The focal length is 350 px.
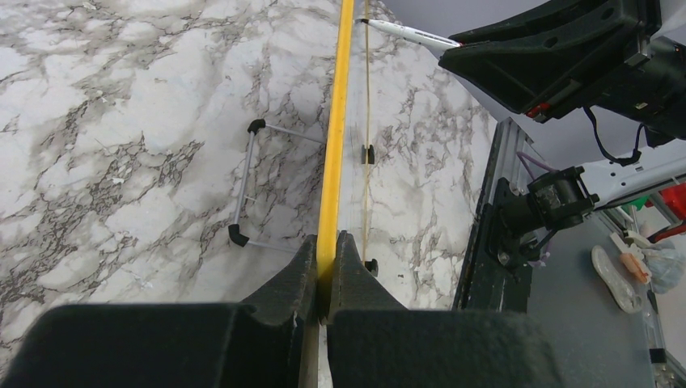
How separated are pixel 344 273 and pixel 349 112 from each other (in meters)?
0.45

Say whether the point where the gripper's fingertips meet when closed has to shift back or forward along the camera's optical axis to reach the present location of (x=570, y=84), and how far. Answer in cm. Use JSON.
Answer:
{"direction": "forward", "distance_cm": 10.1}

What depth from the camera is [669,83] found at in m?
0.24

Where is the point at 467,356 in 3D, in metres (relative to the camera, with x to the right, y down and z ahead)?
(0.011, 0.015, 0.032)

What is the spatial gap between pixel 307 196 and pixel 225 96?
0.15m

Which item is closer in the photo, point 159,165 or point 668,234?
point 159,165

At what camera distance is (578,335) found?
613 mm

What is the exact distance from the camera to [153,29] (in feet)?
1.30

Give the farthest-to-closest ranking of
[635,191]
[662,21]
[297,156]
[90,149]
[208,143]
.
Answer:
[635,191], [297,156], [208,143], [90,149], [662,21]

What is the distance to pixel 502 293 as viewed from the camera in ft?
1.78

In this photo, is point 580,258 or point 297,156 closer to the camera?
point 297,156

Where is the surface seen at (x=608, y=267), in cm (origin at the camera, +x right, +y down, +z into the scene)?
(57.8, 15.2, 76.3)

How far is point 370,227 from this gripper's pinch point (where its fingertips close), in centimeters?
30.8

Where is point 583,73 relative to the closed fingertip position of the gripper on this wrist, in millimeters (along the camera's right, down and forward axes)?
(170, -105, 88)

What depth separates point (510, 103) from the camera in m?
0.29

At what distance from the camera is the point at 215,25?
44.9 centimetres

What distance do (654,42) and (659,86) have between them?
0.099 feet

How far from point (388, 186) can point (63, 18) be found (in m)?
0.41

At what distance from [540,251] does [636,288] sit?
384 millimetres

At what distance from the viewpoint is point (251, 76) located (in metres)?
0.45

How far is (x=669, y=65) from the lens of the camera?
236 mm

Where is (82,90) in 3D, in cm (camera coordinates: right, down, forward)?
(-24.8, -10.2, 32.6)

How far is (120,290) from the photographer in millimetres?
280

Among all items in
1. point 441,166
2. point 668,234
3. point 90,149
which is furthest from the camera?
point 668,234

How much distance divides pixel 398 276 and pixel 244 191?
0.714 ft

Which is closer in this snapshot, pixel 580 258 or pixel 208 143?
pixel 208 143

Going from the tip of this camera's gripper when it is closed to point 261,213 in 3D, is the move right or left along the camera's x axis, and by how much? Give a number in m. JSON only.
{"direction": "left", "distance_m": 0.084}
